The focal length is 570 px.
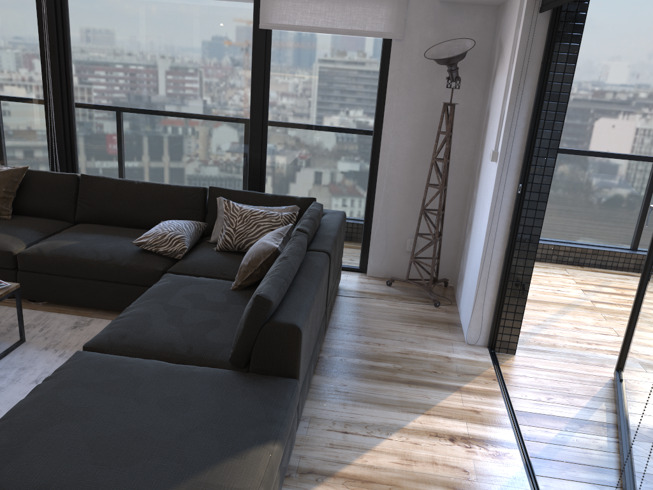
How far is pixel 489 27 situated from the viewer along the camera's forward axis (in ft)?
12.7

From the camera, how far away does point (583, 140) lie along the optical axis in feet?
123

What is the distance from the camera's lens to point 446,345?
3519mm

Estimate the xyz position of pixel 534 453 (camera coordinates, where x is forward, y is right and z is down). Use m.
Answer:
(2.63, 0.97, 0.93)

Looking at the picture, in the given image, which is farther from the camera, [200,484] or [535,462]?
[535,462]

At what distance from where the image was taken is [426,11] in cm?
390

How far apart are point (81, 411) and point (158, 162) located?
292cm

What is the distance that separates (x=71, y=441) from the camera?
1.84 m

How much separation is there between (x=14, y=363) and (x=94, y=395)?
1.12 metres

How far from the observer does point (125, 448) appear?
1.83 m

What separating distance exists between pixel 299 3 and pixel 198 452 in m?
3.22

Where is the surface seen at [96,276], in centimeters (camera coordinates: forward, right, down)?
(348, -141, 14)

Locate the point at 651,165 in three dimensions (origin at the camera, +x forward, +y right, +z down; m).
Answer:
(5.07, 2.92, -0.79)

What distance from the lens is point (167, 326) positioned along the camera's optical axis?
2.65m

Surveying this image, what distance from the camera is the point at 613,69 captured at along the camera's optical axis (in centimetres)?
3568

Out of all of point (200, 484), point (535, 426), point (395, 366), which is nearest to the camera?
point (200, 484)

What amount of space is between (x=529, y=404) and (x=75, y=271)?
2759 mm

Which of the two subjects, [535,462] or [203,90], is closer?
[535,462]

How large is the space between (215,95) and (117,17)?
920 mm

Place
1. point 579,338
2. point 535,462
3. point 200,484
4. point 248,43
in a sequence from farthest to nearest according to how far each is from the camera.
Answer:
1. point 248,43
2. point 579,338
3. point 535,462
4. point 200,484

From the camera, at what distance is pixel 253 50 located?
165 inches

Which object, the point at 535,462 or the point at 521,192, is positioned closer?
the point at 535,462

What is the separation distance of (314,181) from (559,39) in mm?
2068
